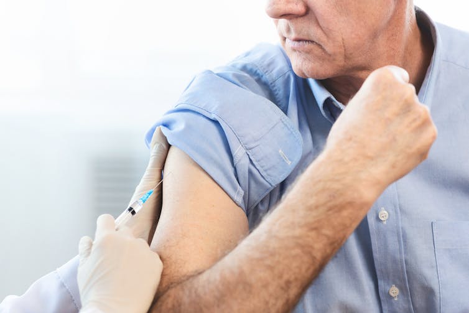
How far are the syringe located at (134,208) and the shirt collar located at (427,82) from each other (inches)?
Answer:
approximately 12.4 inches
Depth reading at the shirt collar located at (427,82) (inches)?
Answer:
approximately 36.8 inches
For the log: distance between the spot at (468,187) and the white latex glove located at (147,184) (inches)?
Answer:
approximately 12.1 inches
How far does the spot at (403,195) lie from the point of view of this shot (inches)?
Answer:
approximately 35.5 inches
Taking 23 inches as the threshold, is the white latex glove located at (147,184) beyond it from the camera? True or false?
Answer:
true
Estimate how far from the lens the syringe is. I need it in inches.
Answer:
approximately 34.1 inches
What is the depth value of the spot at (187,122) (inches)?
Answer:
approximately 35.1 inches
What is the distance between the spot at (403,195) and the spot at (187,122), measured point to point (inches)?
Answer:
approximately 8.5 inches
